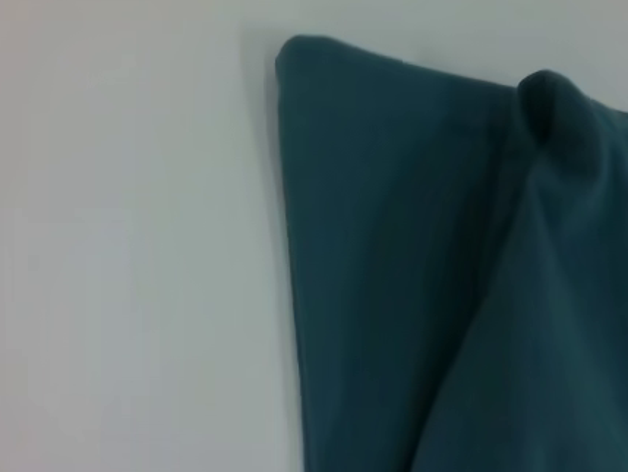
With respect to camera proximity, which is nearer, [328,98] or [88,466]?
[88,466]

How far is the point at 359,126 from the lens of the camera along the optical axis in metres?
0.29

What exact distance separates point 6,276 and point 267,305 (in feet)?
0.23

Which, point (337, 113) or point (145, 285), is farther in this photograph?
point (337, 113)

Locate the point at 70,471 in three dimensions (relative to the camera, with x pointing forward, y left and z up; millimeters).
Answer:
(206, 57, -55)

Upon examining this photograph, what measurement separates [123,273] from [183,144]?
0.04 meters

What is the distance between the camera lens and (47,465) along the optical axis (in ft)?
0.67

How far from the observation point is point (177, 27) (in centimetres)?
27.4

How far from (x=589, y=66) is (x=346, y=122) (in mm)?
124

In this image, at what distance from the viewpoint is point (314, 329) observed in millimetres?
249

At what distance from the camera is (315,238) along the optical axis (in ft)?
0.86

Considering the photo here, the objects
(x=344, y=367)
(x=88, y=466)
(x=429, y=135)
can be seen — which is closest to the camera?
(x=88, y=466)

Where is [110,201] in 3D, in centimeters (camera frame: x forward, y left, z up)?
(23.9, 5.5, 0.9)

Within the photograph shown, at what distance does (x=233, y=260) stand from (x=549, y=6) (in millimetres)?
187

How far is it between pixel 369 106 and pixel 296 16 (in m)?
0.04

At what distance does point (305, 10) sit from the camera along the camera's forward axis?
0.30m

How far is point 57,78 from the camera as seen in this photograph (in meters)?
0.25

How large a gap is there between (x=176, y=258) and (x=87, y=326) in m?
0.03

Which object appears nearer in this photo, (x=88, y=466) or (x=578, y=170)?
(x=88, y=466)

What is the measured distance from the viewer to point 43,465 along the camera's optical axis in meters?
0.20

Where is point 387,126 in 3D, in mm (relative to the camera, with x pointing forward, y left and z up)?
(291, -24, 35)

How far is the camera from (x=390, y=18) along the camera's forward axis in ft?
1.04

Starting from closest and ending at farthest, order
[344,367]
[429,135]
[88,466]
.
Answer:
[88,466]
[344,367]
[429,135]
